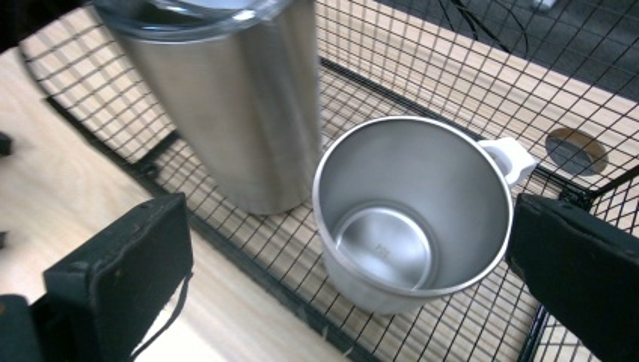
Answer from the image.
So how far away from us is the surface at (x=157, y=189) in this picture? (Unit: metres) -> about 0.270 metres
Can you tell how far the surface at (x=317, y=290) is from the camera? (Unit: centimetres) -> about 23.0 centimetres
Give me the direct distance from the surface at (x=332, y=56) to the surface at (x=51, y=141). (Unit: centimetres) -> about 28.3 centimetres
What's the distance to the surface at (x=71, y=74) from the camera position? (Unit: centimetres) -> about 34.6 centimetres
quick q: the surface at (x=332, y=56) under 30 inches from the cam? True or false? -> true
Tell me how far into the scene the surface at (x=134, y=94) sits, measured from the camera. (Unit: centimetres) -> about 32.8 centimetres
